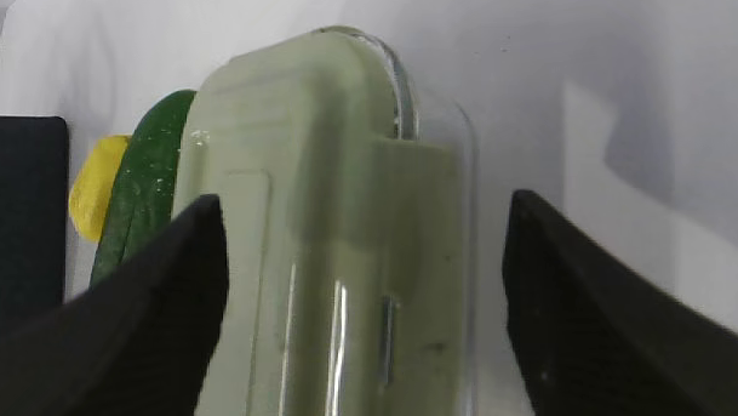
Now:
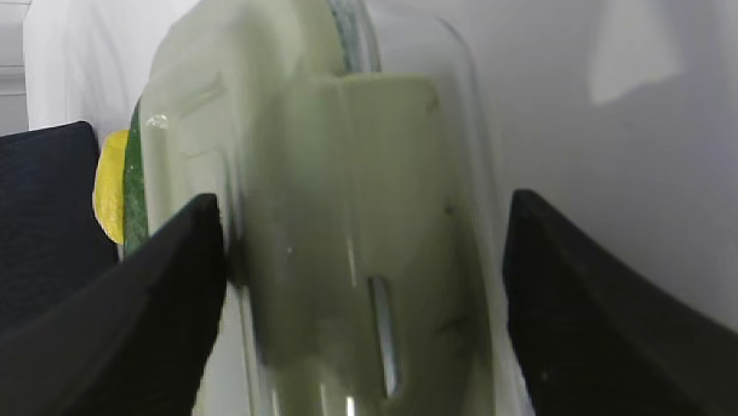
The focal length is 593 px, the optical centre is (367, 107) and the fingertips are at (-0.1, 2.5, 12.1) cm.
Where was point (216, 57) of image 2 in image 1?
[282, 99]
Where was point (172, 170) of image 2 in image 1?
[206, 182]
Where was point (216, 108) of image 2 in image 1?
[271, 140]
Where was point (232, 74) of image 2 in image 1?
[297, 117]
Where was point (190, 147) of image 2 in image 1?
[233, 166]
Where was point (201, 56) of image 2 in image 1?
[265, 94]
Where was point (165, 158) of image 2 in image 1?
[201, 171]
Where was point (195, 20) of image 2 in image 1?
[263, 61]
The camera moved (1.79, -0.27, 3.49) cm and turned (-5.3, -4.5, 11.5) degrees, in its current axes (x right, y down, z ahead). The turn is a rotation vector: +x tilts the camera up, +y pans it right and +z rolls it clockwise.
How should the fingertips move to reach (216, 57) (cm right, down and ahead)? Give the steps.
In image 1: (282, 99)
Lens distortion: small
Without the rotation = (282, 99) rotated by (5.3, 4.5, -11.5) degrees = (323, 57)
Disparity in x = 323 - 216 = 107 px
Pixels from centre = 323 - 367 = -44 px
Depth = (focal length · move right - pixels from centre · move ahead) / disparity = (593 · 1.79 - (-44) · 3.49) / 107 = (1061.47 - (-153.56)) / 107 = 1215.03 / 107 = 11.4 cm
Right of the camera = (x - centre x) · depth / focal length = (216 - 367) · 11.4 / 593 = -2.9 cm
Down from the camera = (y - centre y) · depth / focal length = (57 - 107) · 11.4 / 593 = -1.0 cm
Offset = (right, down, depth) - fingertips = (-2.9, -1.0, 11.4) - (-0.1, 2.5, 12.1) = (-2.8, -3.5, -0.7) cm
Would the fingertips close on that exact spot? no
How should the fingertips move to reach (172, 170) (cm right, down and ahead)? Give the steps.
In image 1: (206, 182)
Lens distortion: small
Without the rotation = (206, 182) rotated by (5.3, 4.5, -11.5) degrees = (268, 151)
Disparity in x = 268 - 172 = 96 px
Pixels from centre = 268 - 367 = -99 px
Depth = (focal length · move right - pixels from centre · move ahead) / disparity = (593 · 1.79 - (-99) · 3.49) / 96 = (1061.47 - (-345.51)) / 96 = 1406.98 / 96 = 14.7 cm
Right of the camera = (x - centre x) · depth / focal length = (172 - 367) · 14.7 / 593 = -4.8 cm
Down from the camera = (y - centre y) · depth / focal length = (170 - 107) · 14.7 / 593 = 1.6 cm
Offset = (right, down, depth) - fingertips = (-4.8, 1.6, 14.7) - (-0.1, 2.5, 12.1) = (-4.7, -0.9, 2.6) cm
Would the fingertips close on that exact spot? no
